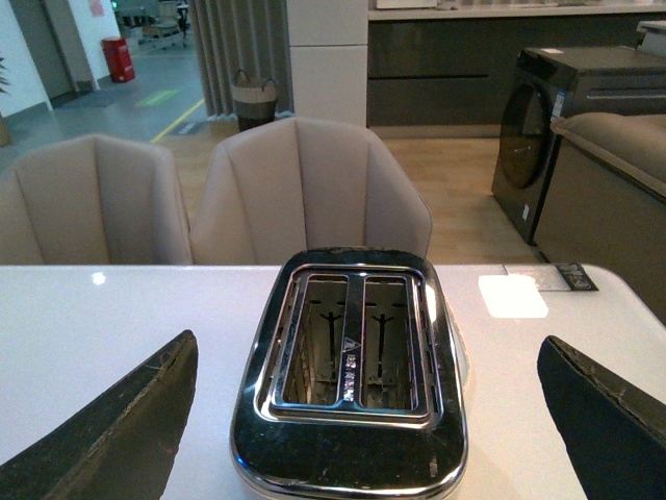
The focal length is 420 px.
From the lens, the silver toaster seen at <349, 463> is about 0.24m away.
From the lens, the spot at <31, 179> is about 0.84m away.
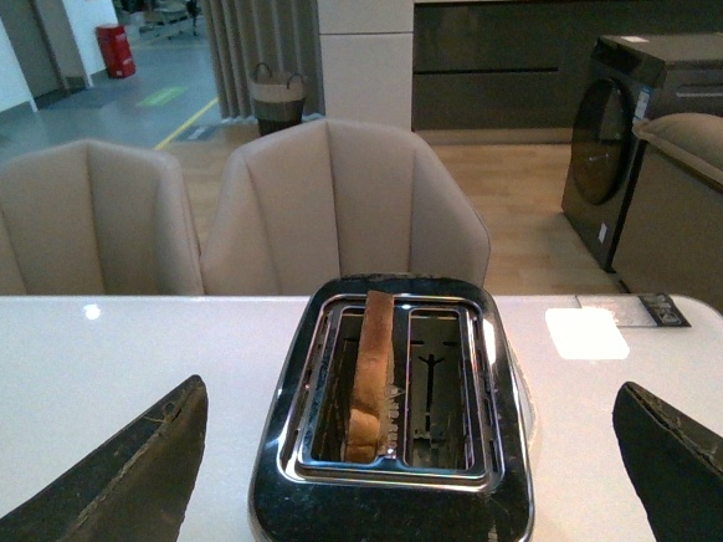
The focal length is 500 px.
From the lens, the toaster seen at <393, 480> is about 0.25m away.
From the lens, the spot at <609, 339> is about 0.64m away.
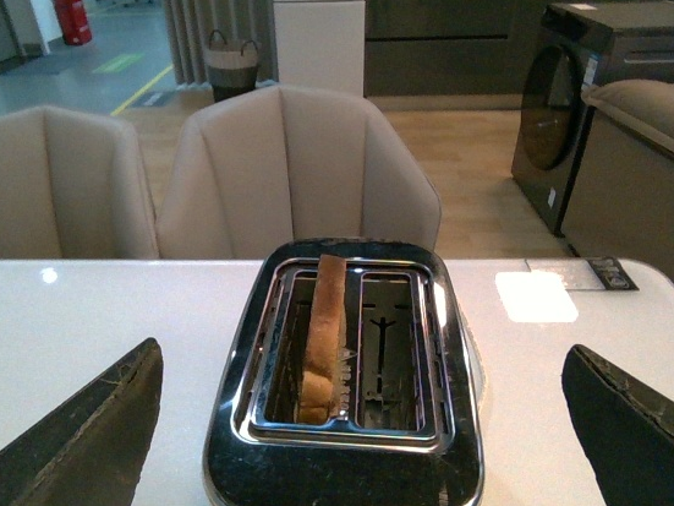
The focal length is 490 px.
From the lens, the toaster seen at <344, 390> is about 0.29m away.
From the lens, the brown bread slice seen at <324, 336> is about 0.29m away.
